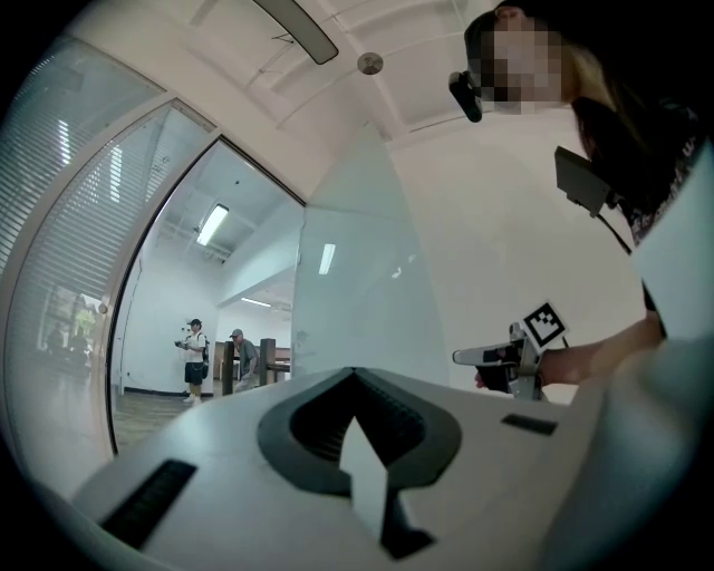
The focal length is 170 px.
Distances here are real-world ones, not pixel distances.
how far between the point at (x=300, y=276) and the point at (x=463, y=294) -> Close to 0.98 meters.
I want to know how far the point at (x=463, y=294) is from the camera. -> Estimated at 0.84 meters.
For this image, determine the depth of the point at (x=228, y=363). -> 2.35 meters from the camera.
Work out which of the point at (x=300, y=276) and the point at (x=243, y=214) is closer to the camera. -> Should be the point at (x=300, y=276).
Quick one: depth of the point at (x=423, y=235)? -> Somewhere near 1.08 meters.
